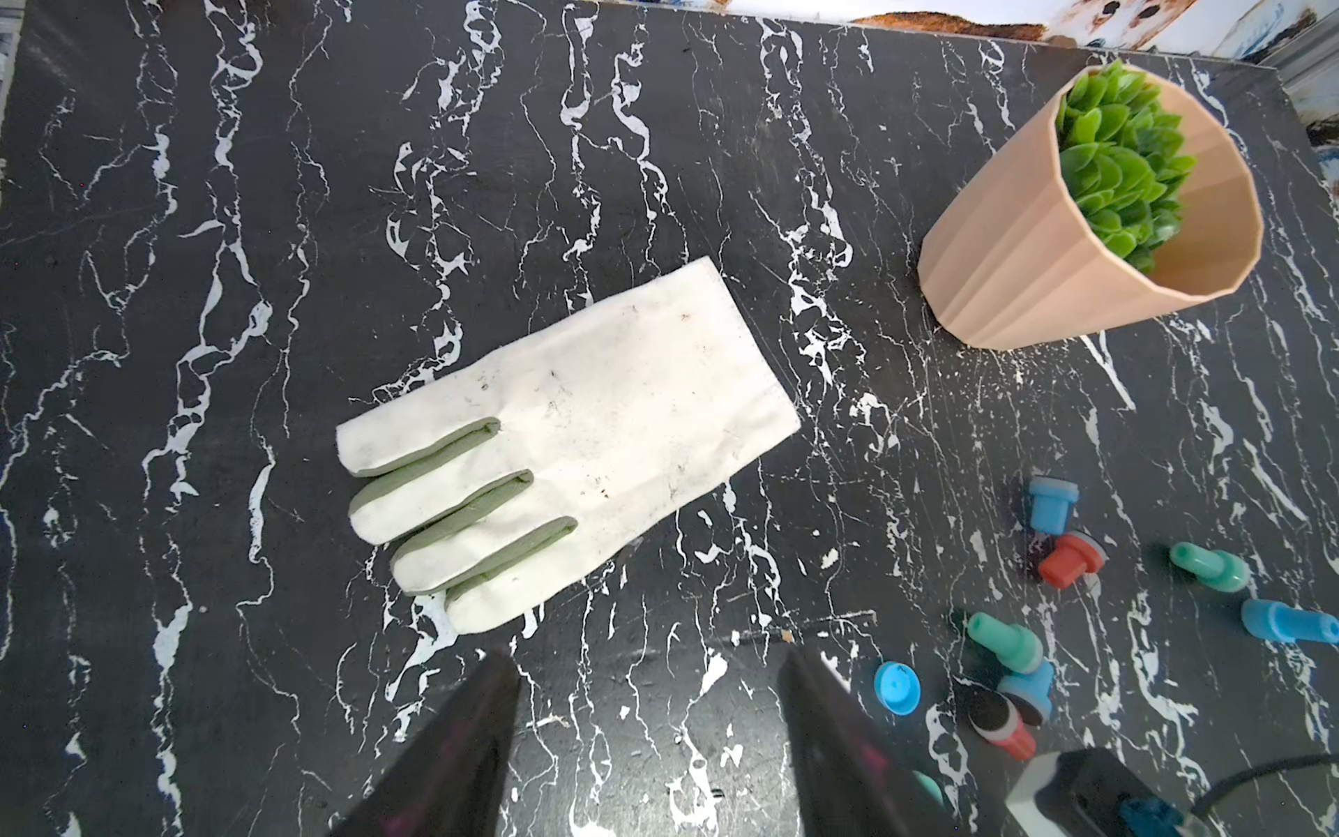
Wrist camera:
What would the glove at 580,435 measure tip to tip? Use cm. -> approx. 24.9 centimeters
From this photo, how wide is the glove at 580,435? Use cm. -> approx. 13.4 centimeters
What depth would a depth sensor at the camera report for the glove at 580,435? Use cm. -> approx. 28.1 centimeters
